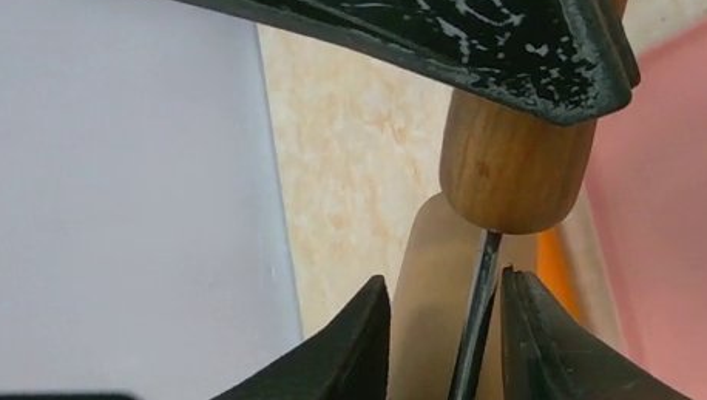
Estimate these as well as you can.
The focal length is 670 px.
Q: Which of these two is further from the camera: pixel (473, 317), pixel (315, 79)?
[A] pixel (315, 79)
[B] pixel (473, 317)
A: A
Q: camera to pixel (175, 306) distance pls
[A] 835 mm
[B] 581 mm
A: B
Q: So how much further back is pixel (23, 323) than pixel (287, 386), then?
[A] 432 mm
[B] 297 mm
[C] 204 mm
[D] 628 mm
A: A
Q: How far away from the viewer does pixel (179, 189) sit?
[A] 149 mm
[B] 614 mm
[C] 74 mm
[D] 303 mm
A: B
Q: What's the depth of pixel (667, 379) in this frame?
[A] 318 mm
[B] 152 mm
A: A
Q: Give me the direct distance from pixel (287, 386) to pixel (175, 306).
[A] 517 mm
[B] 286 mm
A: A
